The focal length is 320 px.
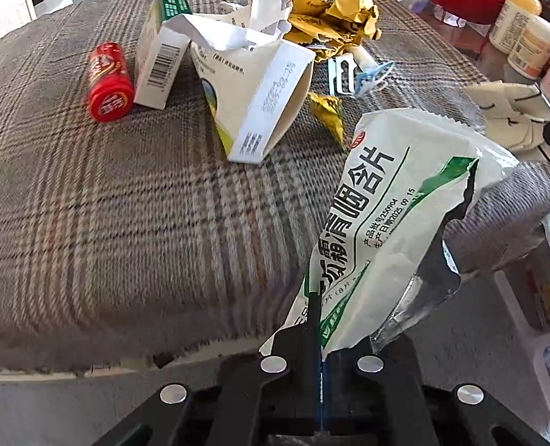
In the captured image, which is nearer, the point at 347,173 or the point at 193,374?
the point at 347,173

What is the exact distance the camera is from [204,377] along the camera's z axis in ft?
1.51

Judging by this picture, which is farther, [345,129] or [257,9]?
[345,129]

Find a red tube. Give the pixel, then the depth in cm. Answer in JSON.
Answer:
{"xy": [110, 82], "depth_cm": 19.3}

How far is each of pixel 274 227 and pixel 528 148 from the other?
185 millimetres

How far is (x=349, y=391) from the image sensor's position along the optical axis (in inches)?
2.82

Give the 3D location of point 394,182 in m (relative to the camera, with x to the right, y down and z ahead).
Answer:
(0.041, -0.014, 0.104)

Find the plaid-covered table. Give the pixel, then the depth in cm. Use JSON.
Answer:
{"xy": [62, 209], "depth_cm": 17.0}

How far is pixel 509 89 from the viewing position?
158 millimetres

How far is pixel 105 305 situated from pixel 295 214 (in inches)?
4.48

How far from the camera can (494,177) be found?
85mm

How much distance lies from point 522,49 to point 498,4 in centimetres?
9.7

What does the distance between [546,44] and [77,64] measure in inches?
21.53

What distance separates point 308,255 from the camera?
16.0cm

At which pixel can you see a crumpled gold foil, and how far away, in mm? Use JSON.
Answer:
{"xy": [332, 9], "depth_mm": 168}

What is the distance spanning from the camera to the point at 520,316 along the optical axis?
0.50m

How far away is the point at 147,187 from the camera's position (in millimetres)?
178

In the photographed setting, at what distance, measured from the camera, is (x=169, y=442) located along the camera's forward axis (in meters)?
0.05

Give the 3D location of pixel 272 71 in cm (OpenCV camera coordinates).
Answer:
(-0.3, -7.6, 14.8)

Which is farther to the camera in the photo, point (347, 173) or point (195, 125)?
point (195, 125)
